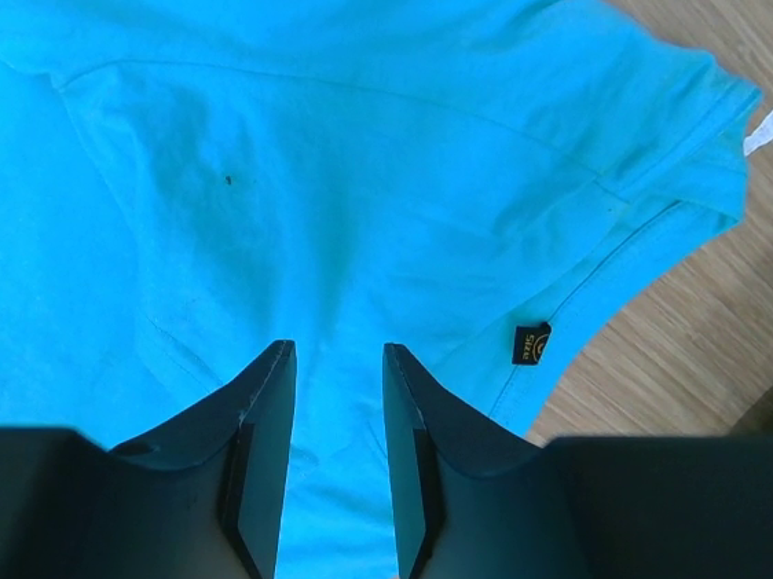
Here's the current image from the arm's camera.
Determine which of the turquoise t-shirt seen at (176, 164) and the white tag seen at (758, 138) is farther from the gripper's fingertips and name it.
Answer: The white tag.
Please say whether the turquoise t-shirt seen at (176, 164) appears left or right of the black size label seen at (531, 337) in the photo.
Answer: Left.
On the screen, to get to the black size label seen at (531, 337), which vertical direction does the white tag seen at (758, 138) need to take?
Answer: Down.
